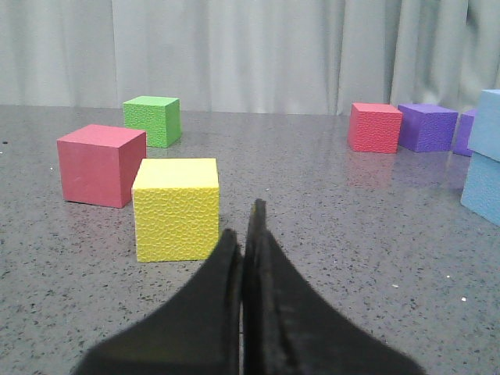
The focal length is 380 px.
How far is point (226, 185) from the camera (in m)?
0.424
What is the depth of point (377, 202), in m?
0.398
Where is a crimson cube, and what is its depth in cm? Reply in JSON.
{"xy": [101, 165], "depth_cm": 35.0}
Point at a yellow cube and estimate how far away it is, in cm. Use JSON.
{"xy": [176, 208], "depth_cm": 27.1}
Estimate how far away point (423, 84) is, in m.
0.804
